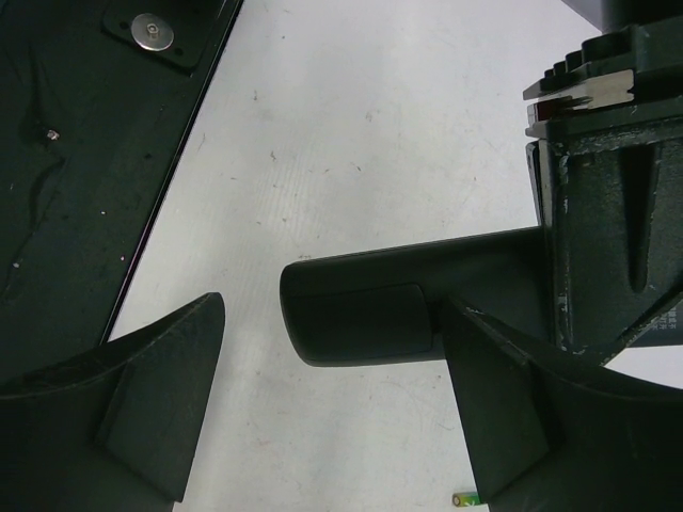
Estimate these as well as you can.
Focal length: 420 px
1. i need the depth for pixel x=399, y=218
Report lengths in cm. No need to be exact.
39
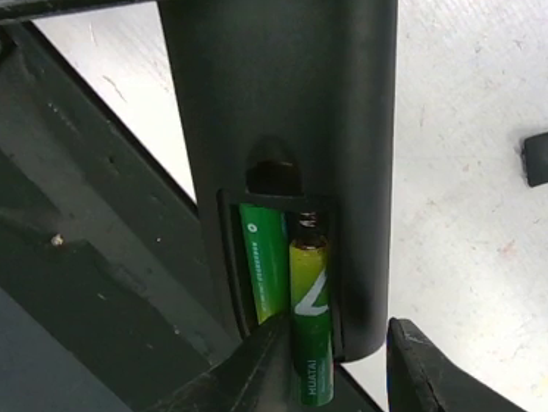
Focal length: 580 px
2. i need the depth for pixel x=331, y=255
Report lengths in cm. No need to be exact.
13
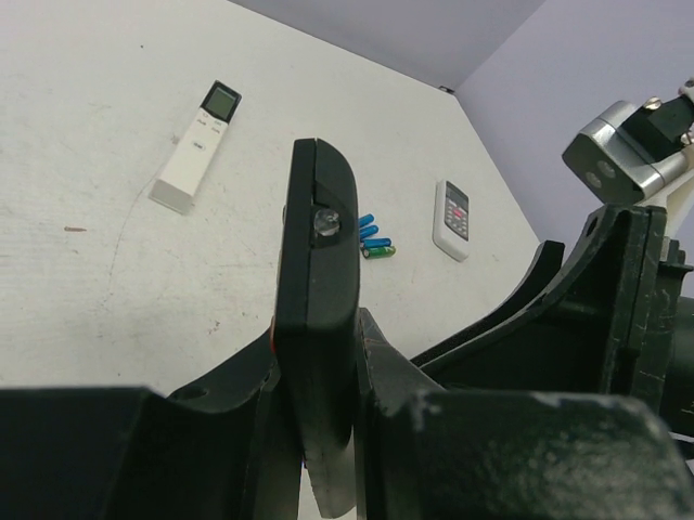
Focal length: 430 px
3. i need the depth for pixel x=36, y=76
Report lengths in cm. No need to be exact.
32
